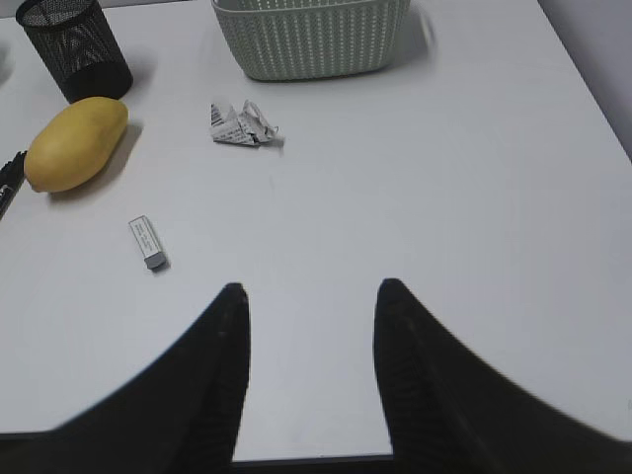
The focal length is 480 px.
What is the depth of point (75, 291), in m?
0.38
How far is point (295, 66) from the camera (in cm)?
49.4
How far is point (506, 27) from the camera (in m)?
0.54
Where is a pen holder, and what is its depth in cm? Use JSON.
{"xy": [74, 47], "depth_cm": 47.0}
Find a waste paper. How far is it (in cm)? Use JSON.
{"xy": [242, 125], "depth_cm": 47.3}
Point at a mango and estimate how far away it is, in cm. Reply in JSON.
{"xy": [77, 142], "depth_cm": 42.0}
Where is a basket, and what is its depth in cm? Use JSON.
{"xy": [311, 39], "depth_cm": 46.5}
